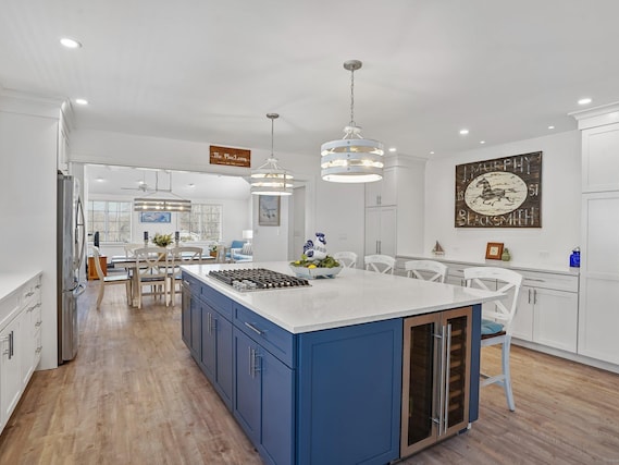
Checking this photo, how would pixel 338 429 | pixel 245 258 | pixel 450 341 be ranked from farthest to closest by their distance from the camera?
pixel 245 258
pixel 450 341
pixel 338 429

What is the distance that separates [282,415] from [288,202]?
5504 millimetres

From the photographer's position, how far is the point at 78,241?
364cm

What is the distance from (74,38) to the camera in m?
2.22

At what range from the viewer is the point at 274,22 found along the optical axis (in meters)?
2.02

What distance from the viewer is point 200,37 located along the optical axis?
7.17 feet

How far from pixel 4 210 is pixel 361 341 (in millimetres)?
3251

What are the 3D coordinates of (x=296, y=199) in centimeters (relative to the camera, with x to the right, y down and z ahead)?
(-25, -64, 723)

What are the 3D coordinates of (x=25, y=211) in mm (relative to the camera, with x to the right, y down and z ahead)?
(-2474, -181, 3224)

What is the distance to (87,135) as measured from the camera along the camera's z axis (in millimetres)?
4274

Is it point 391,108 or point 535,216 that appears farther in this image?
point 535,216

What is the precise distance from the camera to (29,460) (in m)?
2.02

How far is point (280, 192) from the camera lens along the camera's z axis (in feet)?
12.1

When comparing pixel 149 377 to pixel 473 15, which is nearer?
pixel 473 15

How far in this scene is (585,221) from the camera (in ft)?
11.6

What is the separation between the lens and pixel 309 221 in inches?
230

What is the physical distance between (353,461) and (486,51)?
97.7 inches

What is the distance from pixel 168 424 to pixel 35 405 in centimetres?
105

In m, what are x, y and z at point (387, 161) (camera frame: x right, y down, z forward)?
(1.23, -1.11, 5.75)

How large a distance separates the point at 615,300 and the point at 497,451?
2183mm

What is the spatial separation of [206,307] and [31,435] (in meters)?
1.27

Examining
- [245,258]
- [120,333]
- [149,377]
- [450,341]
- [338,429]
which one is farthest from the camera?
[245,258]

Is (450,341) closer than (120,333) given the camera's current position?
Yes
